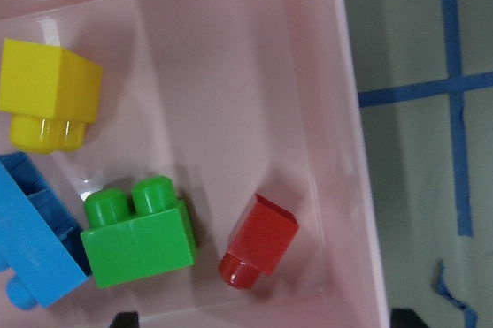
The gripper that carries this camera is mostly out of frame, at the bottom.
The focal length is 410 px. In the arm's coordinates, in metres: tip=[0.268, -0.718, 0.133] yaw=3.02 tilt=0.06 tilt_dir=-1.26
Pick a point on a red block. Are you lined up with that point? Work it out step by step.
Red block: at (260, 243)
Spot straight below the gripper: (255, 251)
Error right in the image: about 0.004 m
Error up in the image: about 0.006 m
Image right, in the arm's axes = (cos(yaw), sin(yaw)) = (cos(3.02), sin(3.02)) = (-0.993, 0.121)
Image up, in the arm's axes = (-sin(yaw), cos(yaw)) = (-0.121, -0.993)
Move = error right * image right + error up * image up = 0.004 * (-0.993, 0.121) + 0.006 * (-0.121, -0.993) = (-0.005, -0.005) m
New position = tip + move = (0.268, -0.718) + (-0.005, -0.005) = (0.263, -0.723) m
Distance to move = sqrt((-0.005)^2 + (-0.005)^2) = 0.007 m
Lined up (within 0.02 m)? 0.007 < 0.02, so yes
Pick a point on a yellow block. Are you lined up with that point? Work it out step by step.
Yellow block: at (50, 86)
Spot straight below the gripper: (255, 251)
Error right in the image: about -0.109 m
Error up in the image: about 0.103 m
Image right, in the arm's axes = (cos(yaw), sin(yaw)) = (cos(3.02), sin(3.02)) = (-0.993, 0.121)
Image up, in the arm's axes = (-sin(yaw), cos(yaw)) = (-0.121, -0.993)
Move = error right * image right + error up * image up = -0.109 * (-0.993, 0.121) + 0.103 * (-0.121, -0.993) = (0.096, -0.115) m
New position = tip + move = (0.268, -0.718) + (0.096, -0.115) = (0.364, -0.833) m
Distance to move = sqrt(0.096^2 + (-0.115)^2) = 0.150 m
Lined up (within 0.02 m)? 0.150 >= 0.02, so no
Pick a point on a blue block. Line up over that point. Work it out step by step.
Blue block: at (4, 199)
Spot straight below the gripper: (255, 251)
Error right in the image: about -0.154 m
Error up in the image: about 0.039 m
Image right, in the arm's axes = (cos(yaw), sin(yaw)) = (cos(3.02), sin(3.02)) = (-0.993, 0.121)
Image up, in the arm's axes = (-sin(yaw), cos(yaw)) = (-0.121, -0.993)
Move = error right * image right + error up * image up = -0.154 * (-0.993, 0.121) + 0.039 * (-0.121, -0.993) = (0.148, -0.057) m
New position = tip + move = (0.268, -0.718) + (0.148, -0.057) = (0.416, -0.775) m
Distance to move = sqrt(0.148^2 + (-0.057)^2) = 0.159 m
Lined up to begin with (within 0.02 m)? 0.159 >= 0.02, so no
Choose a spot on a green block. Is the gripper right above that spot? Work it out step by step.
Green block: at (130, 246)
Spot straight below the gripper: (255, 251)
Error right in the image: about -0.077 m
Error up in the image: about 0.007 m
Image right, in the arm's axes = (cos(yaw), sin(yaw)) = (cos(3.02), sin(3.02)) = (-0.993, 0.121)
Image up, in the arm's axes = (-sin(yaw), cos(yaw)) = (-0.121, -0.993)
Move = error right * image right + error up * image up = -0.077 * (-0.993, 0.121) + 0.007 * (-0.121, -0.993) = (0.076, -0.016) m
New position = tip + move = (0.268, -0.718) + (0.076, -0.016) = (0.344, -0.734) m
Distance to move = sqrt(0.076^2 + (-0.016)^2) = 0.078 m
Lined up (within 0.02 m)? 0.078 >= 0.02, so no
